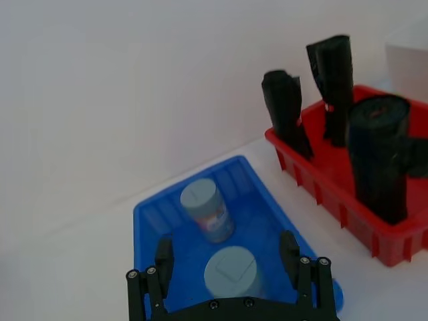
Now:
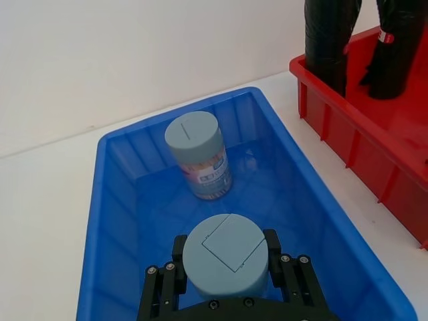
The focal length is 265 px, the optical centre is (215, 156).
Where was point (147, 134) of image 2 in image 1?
[168, 200]
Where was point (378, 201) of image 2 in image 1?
[341, 227]
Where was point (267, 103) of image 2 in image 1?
[250, 166]
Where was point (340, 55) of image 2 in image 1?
[296, 127]
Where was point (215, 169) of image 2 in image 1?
[218, 218]
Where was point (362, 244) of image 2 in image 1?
[311, 255]
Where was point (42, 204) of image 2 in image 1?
[91, 264]
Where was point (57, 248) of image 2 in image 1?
[107, 297]
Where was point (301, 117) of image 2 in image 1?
[283, 169]
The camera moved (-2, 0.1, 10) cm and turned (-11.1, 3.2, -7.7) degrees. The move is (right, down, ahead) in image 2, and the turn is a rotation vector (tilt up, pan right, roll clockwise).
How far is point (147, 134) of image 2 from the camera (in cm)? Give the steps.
Same point in image 1: (168, 200)
Lens distortion: small
Without the rotation = (168, 200) rotated by (11.1, -3.2, 7.7) degrees = (151, 141)
Shift in y = 141 - 134 = 7 px, too small to triangulate
Depth by eye ≈ 27.4 cm
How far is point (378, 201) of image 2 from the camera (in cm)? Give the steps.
Same point in image 1: (341, 227)
Lens distortion: small
Without the rotation = (341, 227) rotated by (11.1, -3.2, 7.7) degrees = (313, 187)
Shift in x = 313 - 378 = -65 px
Pixels from centre = 313 - 215 = 98 px
Depth = (focal length × move right - pixels from centre × move ahead) / shift = (265 × (-2) - 98 × 10) / (-65) = (-530 - 980) / (-65) = -1510 / (-65) = 23.2 cm
